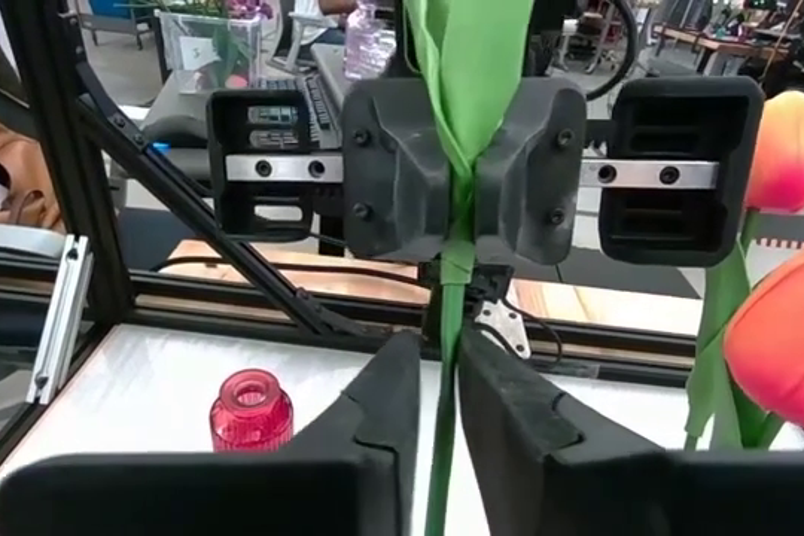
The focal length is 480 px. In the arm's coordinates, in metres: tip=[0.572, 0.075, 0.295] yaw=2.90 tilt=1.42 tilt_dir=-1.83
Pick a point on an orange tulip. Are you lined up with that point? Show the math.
Orange tulip: at (797, 127)
Going straight down, the gripper lands: below the picture
Error right in the picture ≈ 0.132 m
Error up in the picture ≈ 0.089 m
Picture right, in the arm's axes = (cos(yaw), sin(yaw)) = (cos(2.90), sin(2.90)) = (-0.971, 0.239)
Picture up, in the arm's axes = (-sin(yaw), cos(yaw)) = (-0.239, -0.971)
Move = error right · picture right + error up · picture up = 0.132 · (-0.971, 0.239) + 0.089 · (-0.239, -0.971) = (-0.149, -0.055) m
Target = tip + move = (0.572, 0.075) + (-0.149, -0.055) = (0.423, 0.020) m
Distance to move = √((-0.149)² + (-0.055)²) = 0.159 m
Lined up (within 0.02 m)? 0.159 ≥ 0.02, so no
